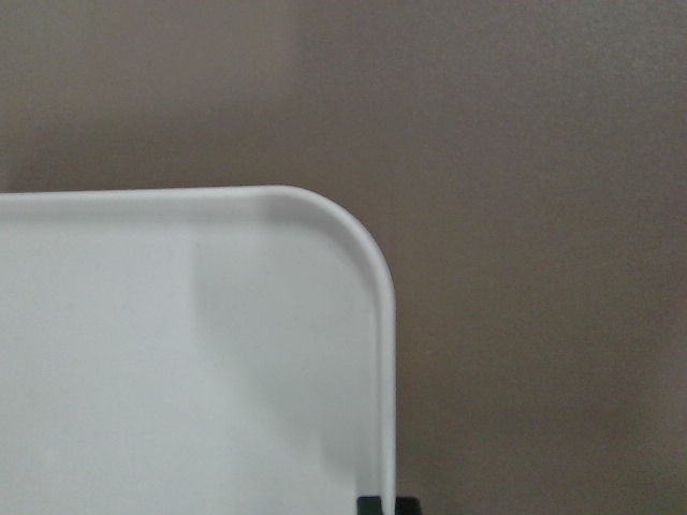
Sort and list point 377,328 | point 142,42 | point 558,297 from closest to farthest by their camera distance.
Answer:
point 377,328
point 558,297
point 142,42

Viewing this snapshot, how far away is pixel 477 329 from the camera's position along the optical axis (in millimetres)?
213

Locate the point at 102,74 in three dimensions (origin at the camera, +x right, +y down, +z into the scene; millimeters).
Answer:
(-127, -95, 259)

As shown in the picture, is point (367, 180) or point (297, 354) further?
point (367, 180)

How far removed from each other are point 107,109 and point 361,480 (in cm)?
22.1

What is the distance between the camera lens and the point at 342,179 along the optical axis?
224mm

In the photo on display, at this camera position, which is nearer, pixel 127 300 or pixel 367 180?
pixel 127 300

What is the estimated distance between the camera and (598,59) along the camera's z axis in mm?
188

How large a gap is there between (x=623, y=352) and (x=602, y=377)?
0.50 inches

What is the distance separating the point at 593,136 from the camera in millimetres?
191

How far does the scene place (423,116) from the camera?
0.210 metres

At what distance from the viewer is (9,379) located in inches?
7.80

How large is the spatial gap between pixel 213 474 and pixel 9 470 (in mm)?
88

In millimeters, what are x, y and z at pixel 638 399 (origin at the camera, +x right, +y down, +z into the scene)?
(116, 57, 196)

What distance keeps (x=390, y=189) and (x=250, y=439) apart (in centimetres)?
11.7

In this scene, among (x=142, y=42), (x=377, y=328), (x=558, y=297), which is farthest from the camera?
(x=142, y=42)

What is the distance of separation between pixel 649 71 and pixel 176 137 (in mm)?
208

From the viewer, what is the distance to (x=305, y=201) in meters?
0.179

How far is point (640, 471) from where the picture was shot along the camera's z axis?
0.199 meters

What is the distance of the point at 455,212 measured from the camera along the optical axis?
0.210 metres

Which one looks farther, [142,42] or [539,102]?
[142,42]

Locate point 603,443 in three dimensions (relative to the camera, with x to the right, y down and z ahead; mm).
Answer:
(106, 77, 202)

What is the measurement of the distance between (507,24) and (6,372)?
0.798 ft
